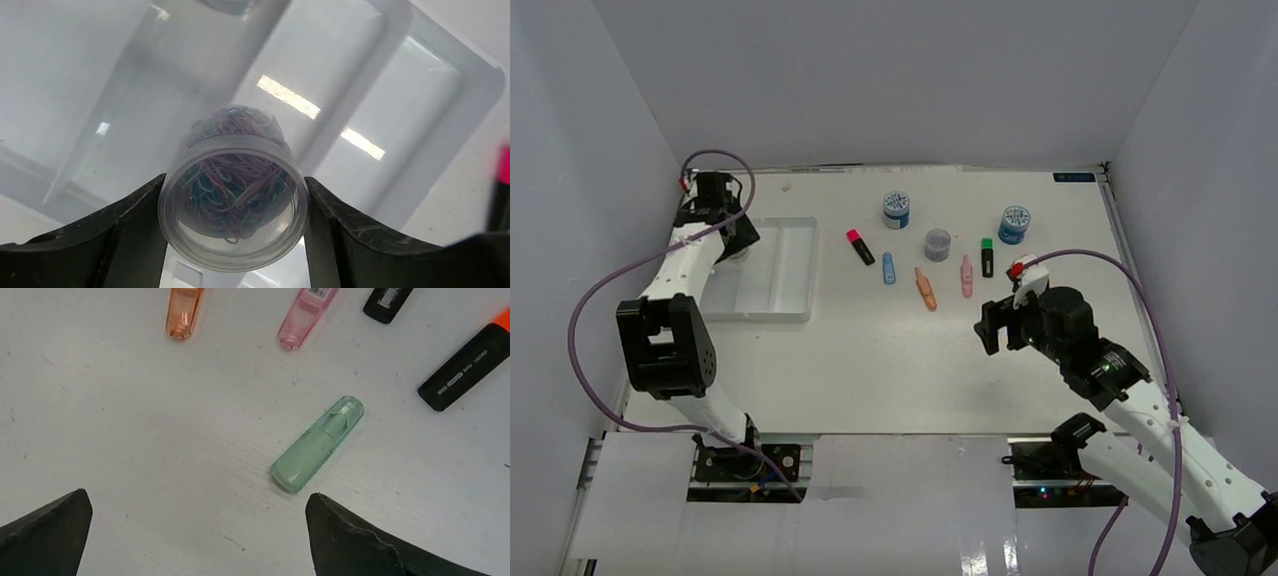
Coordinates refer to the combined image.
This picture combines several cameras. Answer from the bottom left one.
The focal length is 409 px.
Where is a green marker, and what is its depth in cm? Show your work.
Location: (318, 445)
Opposite edges: (277, 485), (360, 402)
Apparent size = √((360 − 277)² + (485 − 402)²) = 117 px
Real size ≈ 8.7 cm
Distance = focal length × real size / apparent size = 409 × 8.7 / 117 = 30.4 cm
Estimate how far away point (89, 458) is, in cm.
31.7
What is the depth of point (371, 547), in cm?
9.4
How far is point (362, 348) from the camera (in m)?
0.315
